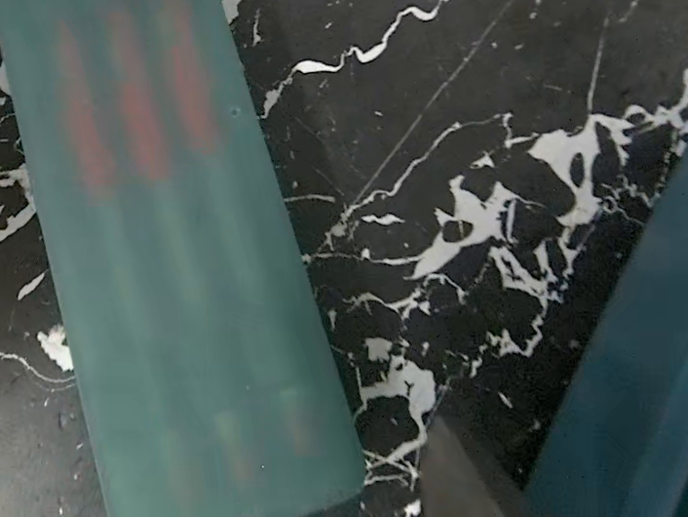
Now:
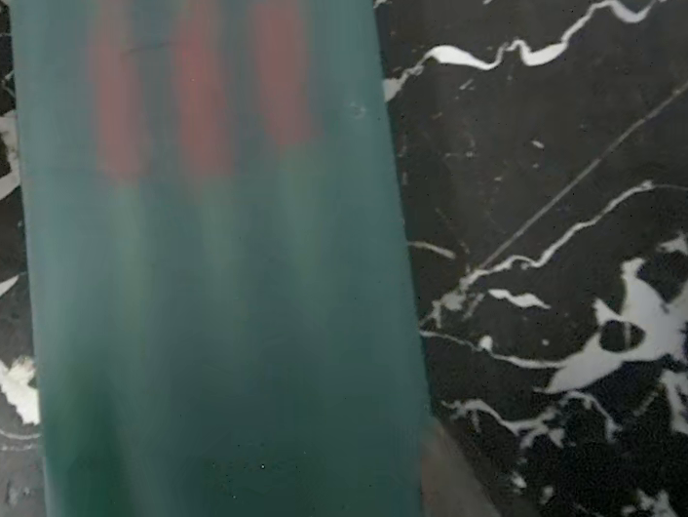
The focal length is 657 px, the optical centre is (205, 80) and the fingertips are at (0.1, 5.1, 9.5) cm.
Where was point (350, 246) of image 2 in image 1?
[253, 204]
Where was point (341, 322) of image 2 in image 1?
[249, 247]
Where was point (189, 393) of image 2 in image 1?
[163, 312]
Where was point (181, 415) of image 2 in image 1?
[160, 326]
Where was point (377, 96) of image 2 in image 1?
[251, 103]
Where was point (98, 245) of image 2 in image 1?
[93, 236]
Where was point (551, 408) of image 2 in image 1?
[417, 288]
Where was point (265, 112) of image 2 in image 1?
[180, 126]
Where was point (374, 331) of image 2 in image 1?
[276, 255]
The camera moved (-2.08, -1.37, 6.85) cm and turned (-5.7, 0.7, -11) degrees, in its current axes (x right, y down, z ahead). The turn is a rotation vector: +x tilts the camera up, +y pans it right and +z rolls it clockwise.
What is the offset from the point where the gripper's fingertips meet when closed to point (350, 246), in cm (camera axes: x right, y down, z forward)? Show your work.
In image 1: (253, 204)
Lens distortion: small
With the camera's turn undone = (253, 204) rotated by (5.7, -0.7, 11) degrees = (226, 144)
Parallax in x = 226 - 350 = -124 px
Pixels from centre = 226 - 205 = 21 px
Depth = (focal length · move right - pixels from centre · move ahead) / parallax = (657 · (-2.08) - 21 · 6.85) / (-124) = (-1366.56 - 143.85) / (-124) = -1510.41 / (-124) = 12.2 cm
Right of the camera ≈ 2.7 cm
Down from the camera ≈ 2.9 cm
Offset = (right, down, depth) - fingertips = (2.7, 2.9, 12.2) - (0.1, 5.1, 9.5) = (2.6, -2.2, 2.7) cm
Between the fingers? no
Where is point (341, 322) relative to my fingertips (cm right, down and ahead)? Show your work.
In image 1: (249, 247)
Lens distortion: small
With the camera's turn undone = (249, 247) rotated by (5.7, -0.7, 11) degrees = (214, 184)
Parallax in y = 184 - 322 = -138 px
Pixels from centre = 184 - 80 = 104 px
Depth = (focal length · move down - pixels from centre · move ahead) / parallax = (657 · (-1.37) - 104 · 6.85) / (-138) = (-900.09 - 712.4) / (-138) = -1612.49 / (-138) = 11.7 cm
Right of the camera ≈ 2.4 cm
Down from the camera ≈ 4.0 cm
Offset = (right, down, depth) - fingertips = (2.4, 4.0, 11.7) - (0.1, 5.1, 9.5) = (2.3, -1.1, 2.2) cm
Between the fingers? no
